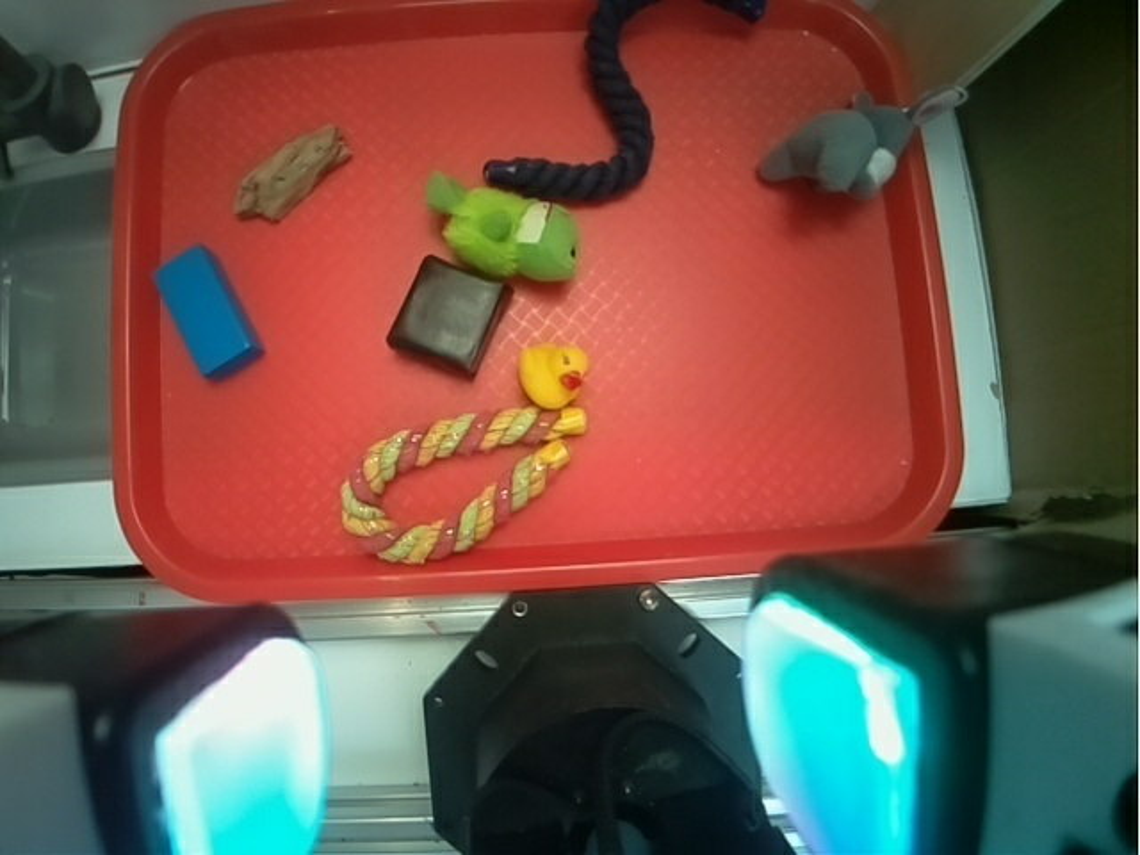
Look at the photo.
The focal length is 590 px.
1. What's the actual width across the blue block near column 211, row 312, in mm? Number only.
33
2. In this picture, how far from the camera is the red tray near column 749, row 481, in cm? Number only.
29.1
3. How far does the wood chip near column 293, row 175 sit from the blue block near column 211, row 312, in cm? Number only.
7.9
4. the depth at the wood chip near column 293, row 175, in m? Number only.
0.285
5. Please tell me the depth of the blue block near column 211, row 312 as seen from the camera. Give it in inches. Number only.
11.0
